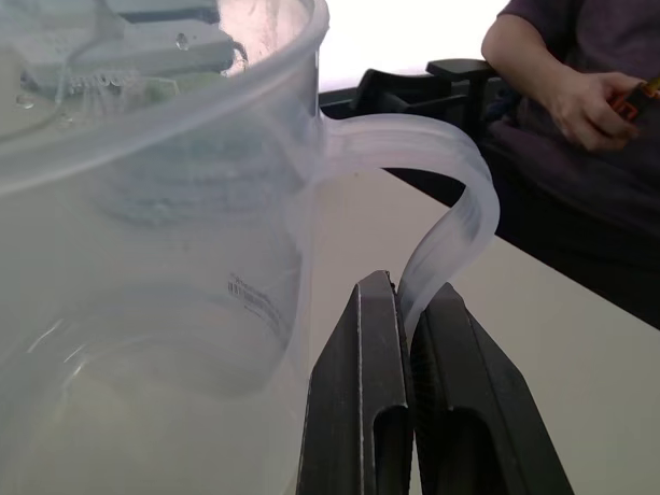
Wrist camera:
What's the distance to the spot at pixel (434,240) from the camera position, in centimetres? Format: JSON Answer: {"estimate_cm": 7.6}
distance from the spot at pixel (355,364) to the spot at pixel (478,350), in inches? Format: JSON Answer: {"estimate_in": 0.8}
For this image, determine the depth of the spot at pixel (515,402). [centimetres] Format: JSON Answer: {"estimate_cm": 6.2}
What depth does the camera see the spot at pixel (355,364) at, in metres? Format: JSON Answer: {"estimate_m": 0.064}
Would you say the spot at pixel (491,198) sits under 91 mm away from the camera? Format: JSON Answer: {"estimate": true}
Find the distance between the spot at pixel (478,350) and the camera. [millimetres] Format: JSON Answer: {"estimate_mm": 68}
